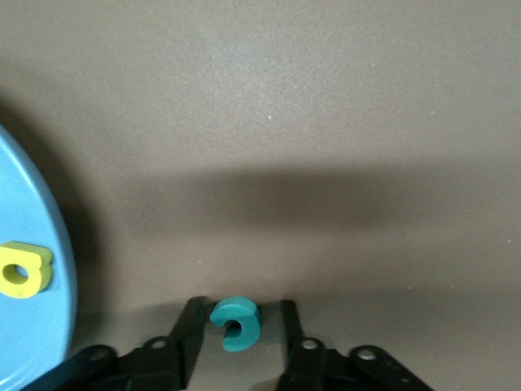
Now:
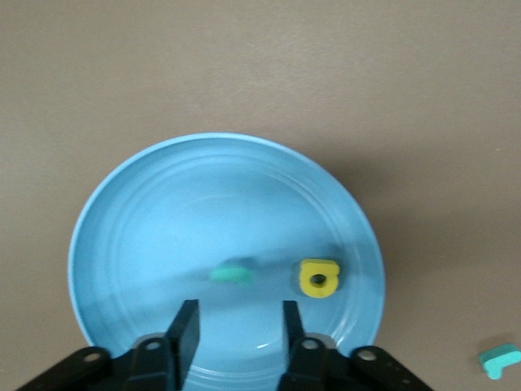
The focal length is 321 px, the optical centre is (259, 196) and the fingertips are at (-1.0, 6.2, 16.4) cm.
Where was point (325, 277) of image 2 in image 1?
[25, 270]
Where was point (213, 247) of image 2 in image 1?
out of view
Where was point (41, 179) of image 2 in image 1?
out of view
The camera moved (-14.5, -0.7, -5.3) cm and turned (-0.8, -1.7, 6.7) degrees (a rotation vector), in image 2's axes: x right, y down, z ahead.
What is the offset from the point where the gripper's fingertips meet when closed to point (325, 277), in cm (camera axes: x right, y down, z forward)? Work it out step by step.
Same point in image 1: (25, 270)
Lens distortion: small
With the camera's turn undone = (25, 270) rotated by (0.8, 1.7, -6.7) degrees = (50, 289)
Parallax in x = 50 - 325 = -275 px
Pixels from centre = 50 - 259 = -209 px
Depth = (focal length * move right - pixels from centre * move ahead) / parallax = (321 * (-14.5) - (-209) * (-5.3)) / (-275) = (-4654.5 - 1107.7) / (-275) = -5762.2 / (-275) = 21.0 cm
Right of the camera = (x - centre x) * depth / focal length = (325 - 259) * 21.0 / 321 = 4.3 cm
Down from the camera = (y - centre y) * depth / focal length = (277 - 196) * 21.0 / 321 = 5.3 cm
Offset = (right, down, depth) - fingertips = (4.3, 5.3, 21.0) - (-1.0, 6.2, 16.4) = (5.3, -0.9, 4.6) cm
Between the fingers? no
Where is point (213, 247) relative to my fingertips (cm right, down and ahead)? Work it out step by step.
Same point in image 1: out of view, so can't triangulate
Depth by eye ~ 21.5 cm
Right of the camera = (x - centre x) * depth / focal length = (213 - 259) * 21.5 / 321 = -3.1 cm
Down from the camera = (y - centre y) * depth / focal length = (247 - 196) * 21.5 / 321 = 3.4 cm
Offset = (right, down, depth) - fingertips = (-3.1, 3.4, 21.5) - (-1.0, 6.2, 16.4) = (-2.1, -2.8, 5.1) cm
Between the fingers? no
